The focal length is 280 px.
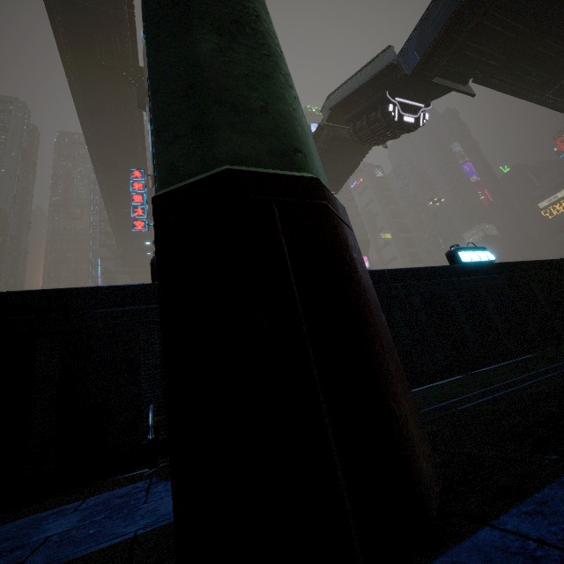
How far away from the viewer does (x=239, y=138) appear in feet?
3.49

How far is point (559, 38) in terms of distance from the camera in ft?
48.5

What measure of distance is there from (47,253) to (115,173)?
60.7m

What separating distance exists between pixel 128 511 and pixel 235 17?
2.59 metres

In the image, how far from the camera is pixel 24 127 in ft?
212

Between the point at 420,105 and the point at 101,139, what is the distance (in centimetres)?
3102

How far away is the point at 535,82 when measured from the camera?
56.0ft

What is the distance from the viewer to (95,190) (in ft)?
221

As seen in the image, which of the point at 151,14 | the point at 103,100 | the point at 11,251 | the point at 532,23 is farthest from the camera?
the point at 11,251

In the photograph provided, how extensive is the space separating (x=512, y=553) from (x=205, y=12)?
2.14 meters

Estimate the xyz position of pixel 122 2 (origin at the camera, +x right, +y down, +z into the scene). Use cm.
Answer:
(-1181, -2067, 2083)

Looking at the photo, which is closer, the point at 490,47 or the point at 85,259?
the point at 490,47

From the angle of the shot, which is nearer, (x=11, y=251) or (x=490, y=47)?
(x=490, y=47)

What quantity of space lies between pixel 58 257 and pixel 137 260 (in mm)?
41415

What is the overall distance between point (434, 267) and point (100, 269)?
197 ft

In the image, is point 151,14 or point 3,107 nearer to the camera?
point 151,14

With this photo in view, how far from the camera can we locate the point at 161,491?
1722 millimetres

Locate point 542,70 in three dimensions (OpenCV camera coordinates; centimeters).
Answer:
(1512, -1231, 1638)

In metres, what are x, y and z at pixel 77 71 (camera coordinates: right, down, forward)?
(-17.56, -18.02, 24.17)

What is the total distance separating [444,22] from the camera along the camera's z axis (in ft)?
40.5

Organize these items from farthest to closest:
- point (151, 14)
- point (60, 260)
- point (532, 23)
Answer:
point (60, 260), point (532, 23), point (151, 14)

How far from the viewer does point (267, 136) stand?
1.13 meters

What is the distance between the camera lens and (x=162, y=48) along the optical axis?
130 cm
